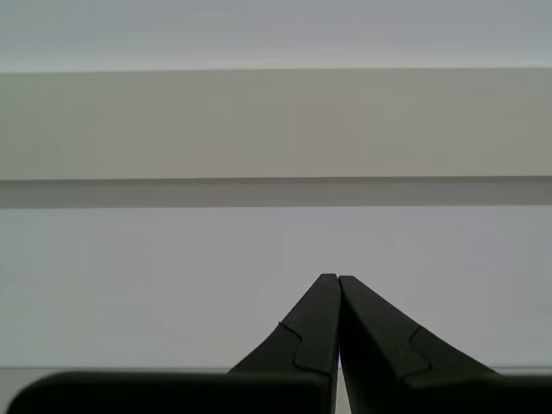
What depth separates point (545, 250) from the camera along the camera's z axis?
0.430 metres

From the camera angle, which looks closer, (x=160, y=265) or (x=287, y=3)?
(x=287, y=3)

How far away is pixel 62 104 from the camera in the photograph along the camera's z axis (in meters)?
0.366

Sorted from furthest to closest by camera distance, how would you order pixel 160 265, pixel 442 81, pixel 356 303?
pixel 160 265, pixel 442 81, pixel 356 303

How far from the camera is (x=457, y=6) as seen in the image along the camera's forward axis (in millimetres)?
336

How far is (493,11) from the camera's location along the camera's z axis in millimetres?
335

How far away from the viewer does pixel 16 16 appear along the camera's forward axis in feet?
1.188

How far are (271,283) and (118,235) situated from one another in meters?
0.179

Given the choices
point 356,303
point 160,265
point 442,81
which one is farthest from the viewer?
point 160,265

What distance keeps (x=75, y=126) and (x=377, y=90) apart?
0.275 metres

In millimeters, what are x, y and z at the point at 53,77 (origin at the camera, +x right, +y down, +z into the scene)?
(-193, -112, 358)

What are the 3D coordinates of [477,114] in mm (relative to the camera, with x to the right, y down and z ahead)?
(179, -82, 344)

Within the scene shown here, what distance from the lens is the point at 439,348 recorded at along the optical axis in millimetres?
63

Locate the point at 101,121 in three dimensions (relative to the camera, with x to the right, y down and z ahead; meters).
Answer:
(-0.157, -0.077, 0.370)

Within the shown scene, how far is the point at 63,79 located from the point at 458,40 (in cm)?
34.8

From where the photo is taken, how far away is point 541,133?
13.79 inches

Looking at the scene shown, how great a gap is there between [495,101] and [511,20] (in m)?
0.072

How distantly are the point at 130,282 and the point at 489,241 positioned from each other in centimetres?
41.4

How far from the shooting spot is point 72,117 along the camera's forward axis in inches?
14.65

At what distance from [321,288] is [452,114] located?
31.0cm

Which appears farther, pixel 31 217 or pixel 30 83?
pixel 31 217

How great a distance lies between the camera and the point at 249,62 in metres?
0.360
